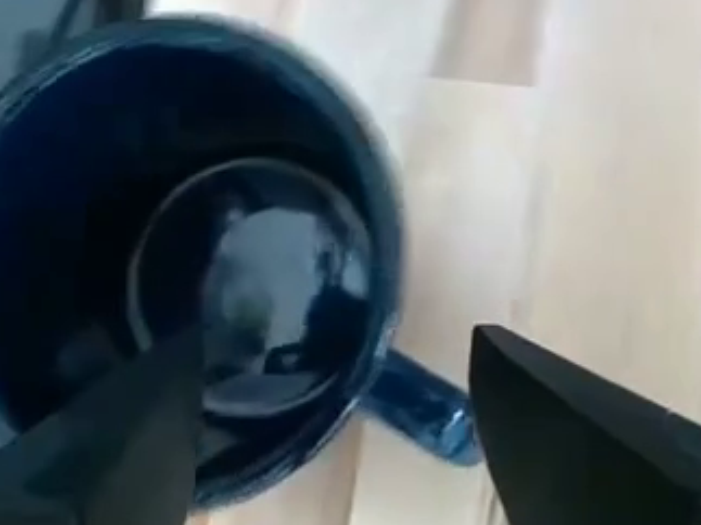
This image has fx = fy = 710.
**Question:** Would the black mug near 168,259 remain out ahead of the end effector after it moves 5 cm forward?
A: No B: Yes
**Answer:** B

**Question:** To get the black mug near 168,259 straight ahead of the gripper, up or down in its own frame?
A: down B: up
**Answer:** A

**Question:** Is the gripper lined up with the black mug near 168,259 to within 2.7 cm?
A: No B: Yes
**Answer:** A

